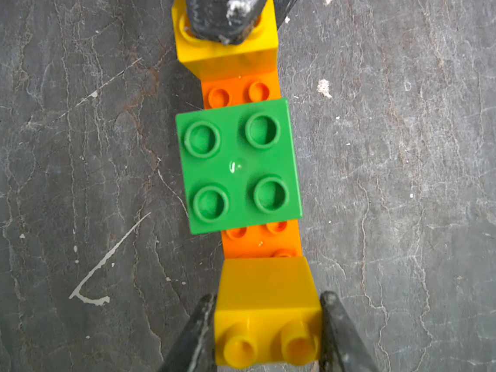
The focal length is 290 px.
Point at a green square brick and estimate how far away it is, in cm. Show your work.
Pixel: (236, 141)
Opposite edges: (231, 107), (247, 226)
Span in pixels = sqrt((247 - 231)^2 + (226 - 107)^2) = 120 px
Physical span: about 3.6 cm
Distance from the camera = focal length * physical span / span in pixels = 290 * 3.6 / 120 = 8.7 cm
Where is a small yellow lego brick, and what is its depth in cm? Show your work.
Pixel: (268, 313)
Opposite edges: (215, 314), (321, 311)
Span in pixels = sqrt((321 - 215)^2 + (314 - 311)^2) = 106 px
Physical span: about 3.0 cm
Distance from the camera = focal length * physical span / span in pixels = 290 * 3.0 / 106 = 8.2 cm
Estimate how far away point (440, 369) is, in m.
0.17
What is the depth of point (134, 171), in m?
0.18
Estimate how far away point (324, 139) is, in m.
0.17
